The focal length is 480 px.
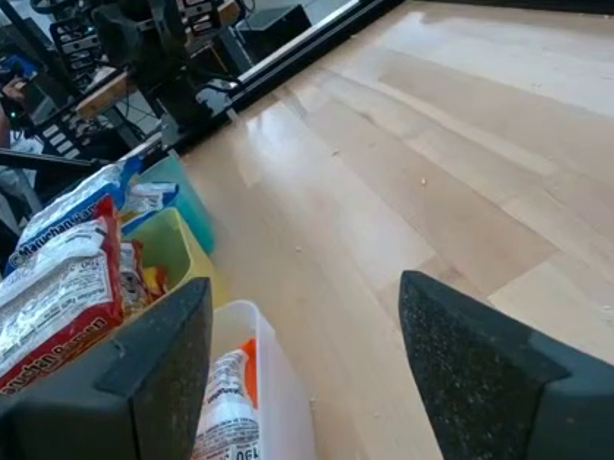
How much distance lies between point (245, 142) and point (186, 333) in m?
0.54

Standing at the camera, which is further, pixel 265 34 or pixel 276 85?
pixel 265 34

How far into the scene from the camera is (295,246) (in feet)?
1.25

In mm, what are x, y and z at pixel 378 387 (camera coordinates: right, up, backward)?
(37, -83, -257)

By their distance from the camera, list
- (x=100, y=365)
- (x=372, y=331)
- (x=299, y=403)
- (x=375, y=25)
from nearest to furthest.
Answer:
1. (x=100, y=365)
2. (x=299, y=403)
3. (x=372, y=331)
4. (x=375, y=25)

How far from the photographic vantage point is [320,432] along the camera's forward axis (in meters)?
0.25

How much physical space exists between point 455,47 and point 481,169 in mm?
218

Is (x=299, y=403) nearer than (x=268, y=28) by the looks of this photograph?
Yes

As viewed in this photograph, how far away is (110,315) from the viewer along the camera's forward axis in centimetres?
27.1

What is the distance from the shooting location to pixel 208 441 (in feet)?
0.72

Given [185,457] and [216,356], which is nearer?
[185,457]

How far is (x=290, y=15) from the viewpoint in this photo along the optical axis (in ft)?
7.92

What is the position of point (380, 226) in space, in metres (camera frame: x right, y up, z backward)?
(0.052, 0.003, -0.351)

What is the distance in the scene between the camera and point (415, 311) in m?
0.10

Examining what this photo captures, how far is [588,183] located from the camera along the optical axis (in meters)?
0.29

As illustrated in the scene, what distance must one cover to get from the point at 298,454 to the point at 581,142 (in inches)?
10.03

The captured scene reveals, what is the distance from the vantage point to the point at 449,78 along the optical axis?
0.46 meters

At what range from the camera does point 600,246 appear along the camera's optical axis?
25.6 cm

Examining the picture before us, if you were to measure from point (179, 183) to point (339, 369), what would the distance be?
0.29 m

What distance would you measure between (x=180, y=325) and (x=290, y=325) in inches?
9.85

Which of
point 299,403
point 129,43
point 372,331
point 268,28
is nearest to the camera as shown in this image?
point 299,403

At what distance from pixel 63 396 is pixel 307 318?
269 mm

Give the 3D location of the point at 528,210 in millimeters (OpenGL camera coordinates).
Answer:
(131, 12, -295)
